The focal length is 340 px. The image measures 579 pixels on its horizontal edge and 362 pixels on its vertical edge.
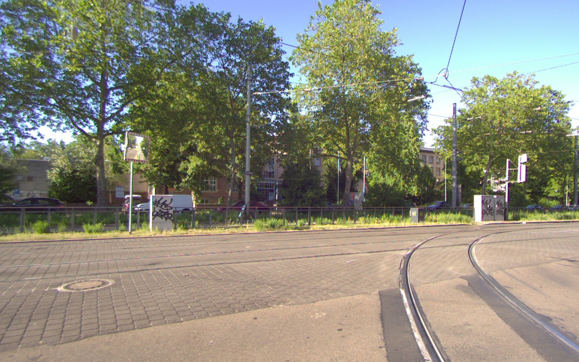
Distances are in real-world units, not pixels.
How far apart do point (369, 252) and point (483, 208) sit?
18.9 m

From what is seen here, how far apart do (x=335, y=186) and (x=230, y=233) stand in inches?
2298

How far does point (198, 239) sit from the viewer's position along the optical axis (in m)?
10.0

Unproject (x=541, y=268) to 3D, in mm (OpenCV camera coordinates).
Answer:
(5088, 1692, 6968)

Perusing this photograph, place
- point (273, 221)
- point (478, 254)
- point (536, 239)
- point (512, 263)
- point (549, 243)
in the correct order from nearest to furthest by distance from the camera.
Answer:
1. point (512, 263)
2. point (478, 254)
3. point (549, 243)
4. point (536, 239)
5. point (273, 221)

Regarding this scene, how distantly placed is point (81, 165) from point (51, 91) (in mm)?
19102

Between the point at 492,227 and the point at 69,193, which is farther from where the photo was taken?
the point at 69,193

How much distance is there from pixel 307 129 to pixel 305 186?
641 cm

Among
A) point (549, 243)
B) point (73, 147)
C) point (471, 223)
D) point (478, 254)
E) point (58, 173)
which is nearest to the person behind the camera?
point (478, 254)

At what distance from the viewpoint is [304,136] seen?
31026 millimetres

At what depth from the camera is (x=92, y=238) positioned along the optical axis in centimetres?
980

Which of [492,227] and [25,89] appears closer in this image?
[492,227]

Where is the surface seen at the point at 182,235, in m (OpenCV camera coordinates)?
(-3.42, 1.68, 10.89)

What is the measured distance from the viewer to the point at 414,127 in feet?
217

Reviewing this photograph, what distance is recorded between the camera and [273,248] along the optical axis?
8613mm

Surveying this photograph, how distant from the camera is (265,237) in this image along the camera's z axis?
35.1 ft

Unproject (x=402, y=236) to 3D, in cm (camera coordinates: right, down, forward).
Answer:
(395, 185, 1201)

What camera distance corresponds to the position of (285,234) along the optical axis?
11787mm

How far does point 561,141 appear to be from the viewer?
5128cm

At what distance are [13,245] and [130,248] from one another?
9.46 feet

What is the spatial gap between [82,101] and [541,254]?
27.6m

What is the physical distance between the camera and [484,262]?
742 cm

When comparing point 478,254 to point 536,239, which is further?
point 536,239
